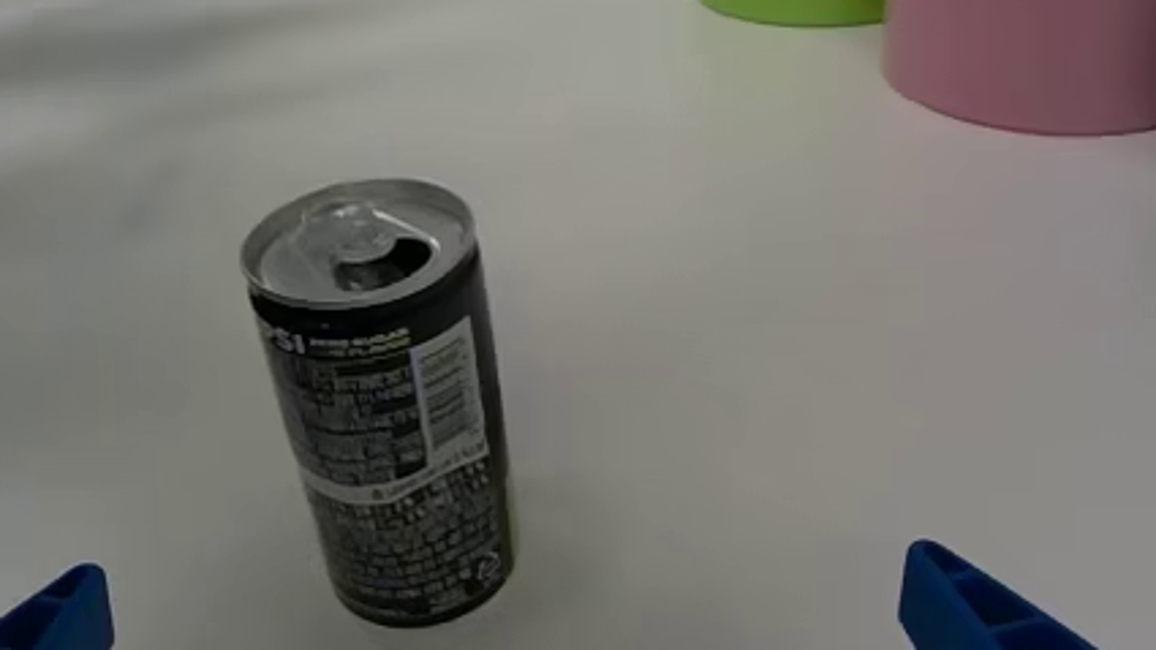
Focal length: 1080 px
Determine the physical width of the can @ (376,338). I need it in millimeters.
It measures about 49 mm.
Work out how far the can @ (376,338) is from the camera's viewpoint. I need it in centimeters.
Depth: 22.0 cm.
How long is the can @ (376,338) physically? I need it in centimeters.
Looks like 11.1 cm.
